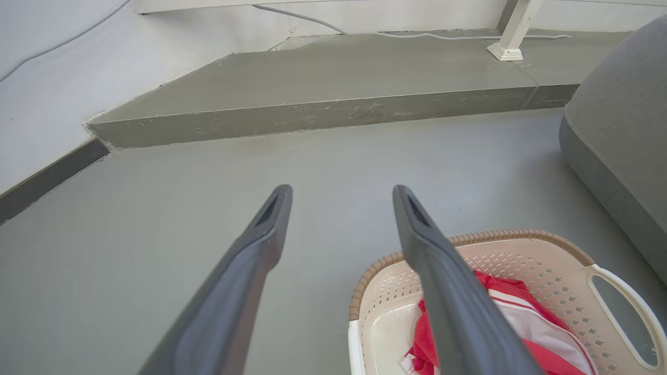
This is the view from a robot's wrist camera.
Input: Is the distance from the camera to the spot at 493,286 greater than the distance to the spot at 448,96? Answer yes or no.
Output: No.
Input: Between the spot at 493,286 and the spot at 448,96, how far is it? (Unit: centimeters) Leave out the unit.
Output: 42.5
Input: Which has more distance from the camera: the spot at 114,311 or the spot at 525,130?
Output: spot at 525,130
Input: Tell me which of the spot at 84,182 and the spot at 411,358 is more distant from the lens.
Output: spot at 84,182
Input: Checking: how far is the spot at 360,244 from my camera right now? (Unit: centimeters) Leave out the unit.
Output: 43.7
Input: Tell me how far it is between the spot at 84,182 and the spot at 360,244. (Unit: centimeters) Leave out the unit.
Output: 57.4
